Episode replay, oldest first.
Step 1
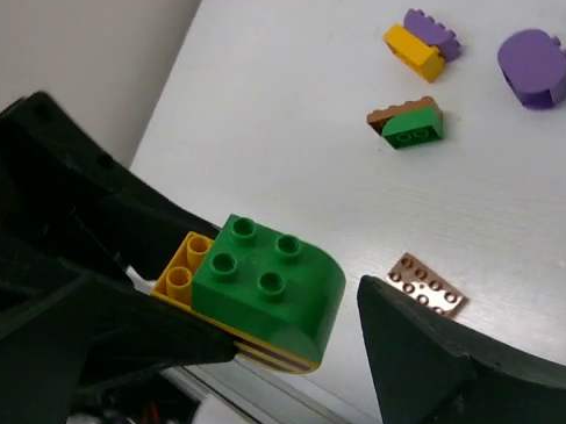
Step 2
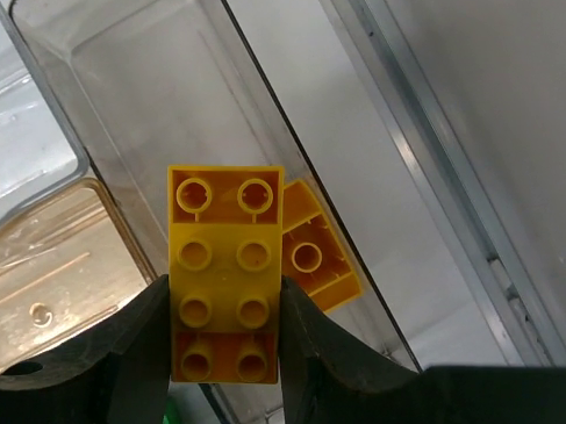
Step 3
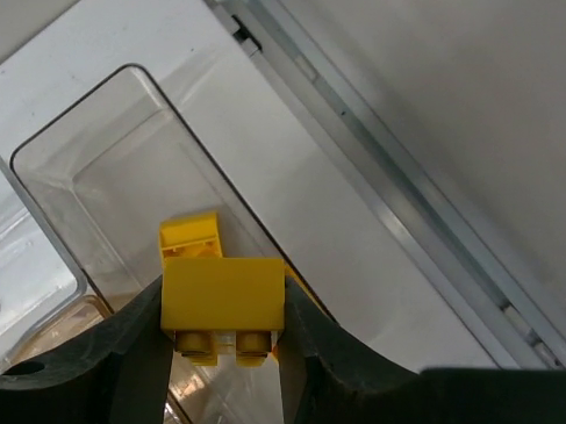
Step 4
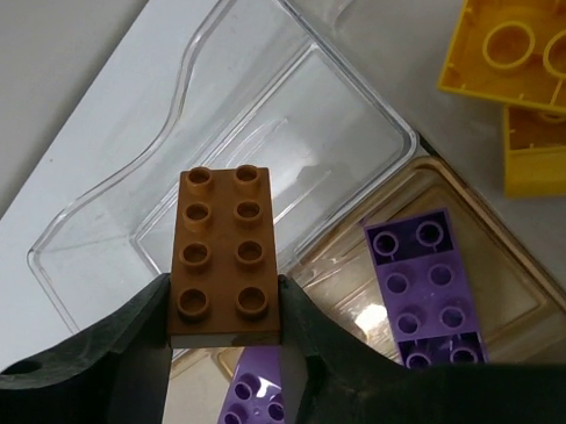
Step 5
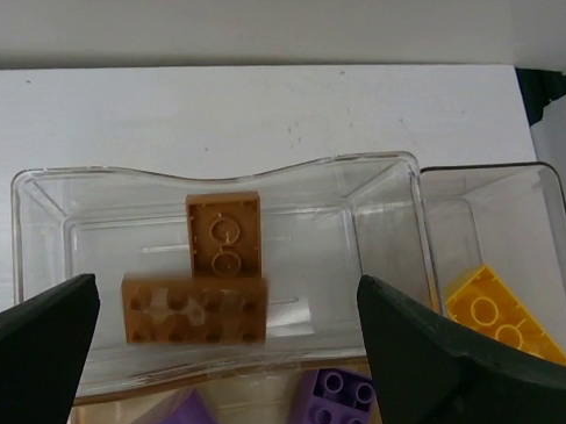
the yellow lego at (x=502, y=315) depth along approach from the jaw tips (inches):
0.9
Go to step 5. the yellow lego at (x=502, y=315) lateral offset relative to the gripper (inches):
right 5.0
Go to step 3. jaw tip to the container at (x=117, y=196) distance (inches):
5.5
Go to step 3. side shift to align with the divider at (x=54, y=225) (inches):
left 3.2
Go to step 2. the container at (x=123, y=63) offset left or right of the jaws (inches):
left 2.3
